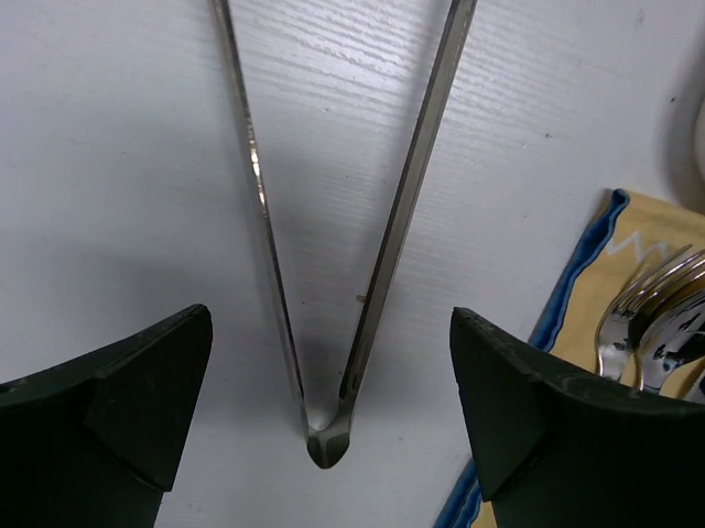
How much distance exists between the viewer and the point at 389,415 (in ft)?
0.682

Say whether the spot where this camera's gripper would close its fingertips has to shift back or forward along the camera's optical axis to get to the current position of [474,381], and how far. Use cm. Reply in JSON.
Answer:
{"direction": "back", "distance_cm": 3.0}

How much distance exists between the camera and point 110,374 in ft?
0.288

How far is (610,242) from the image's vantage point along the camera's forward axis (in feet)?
0.587

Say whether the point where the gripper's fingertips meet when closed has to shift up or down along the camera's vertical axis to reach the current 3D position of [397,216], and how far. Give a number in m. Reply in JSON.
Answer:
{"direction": "up", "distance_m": 0.038}

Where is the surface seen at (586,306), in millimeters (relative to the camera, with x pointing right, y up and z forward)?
(109, -17, 194)

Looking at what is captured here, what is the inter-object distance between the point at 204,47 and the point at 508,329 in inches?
6.68

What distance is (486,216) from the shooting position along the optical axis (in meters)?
0.180

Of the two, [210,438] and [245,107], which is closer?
[245,107]

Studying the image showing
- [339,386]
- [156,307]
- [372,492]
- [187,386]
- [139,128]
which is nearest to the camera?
[187,386]

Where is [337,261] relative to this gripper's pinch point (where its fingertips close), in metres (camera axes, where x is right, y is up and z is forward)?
(0.003, 0.020, 0.031)

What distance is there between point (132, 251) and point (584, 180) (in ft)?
0.613

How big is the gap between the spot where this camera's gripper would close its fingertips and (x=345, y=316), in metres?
0.040

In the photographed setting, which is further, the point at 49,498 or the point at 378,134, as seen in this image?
the point at 378,134

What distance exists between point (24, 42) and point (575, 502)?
20.1cm

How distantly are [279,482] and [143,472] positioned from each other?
0.424 feet

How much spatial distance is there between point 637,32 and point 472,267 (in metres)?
0.108

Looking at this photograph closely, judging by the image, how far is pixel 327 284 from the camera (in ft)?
0.601

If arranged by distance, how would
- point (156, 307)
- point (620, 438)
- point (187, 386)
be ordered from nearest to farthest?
point (620, 438) → point (187, 386) → point (156, 307)

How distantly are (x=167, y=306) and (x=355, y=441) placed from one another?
109 millimetres

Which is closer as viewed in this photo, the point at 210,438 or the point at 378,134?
the point at 378,134

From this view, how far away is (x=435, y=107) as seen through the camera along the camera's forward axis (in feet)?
0.537

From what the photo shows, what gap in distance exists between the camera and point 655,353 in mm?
198

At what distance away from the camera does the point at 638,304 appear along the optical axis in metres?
0.193

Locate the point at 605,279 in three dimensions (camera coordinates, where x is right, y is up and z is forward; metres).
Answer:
(0.115, -0.005, 0.189)

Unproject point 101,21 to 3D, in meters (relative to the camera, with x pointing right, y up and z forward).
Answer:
(-0.082, 0.084, 0.145)

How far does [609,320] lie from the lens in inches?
7.77
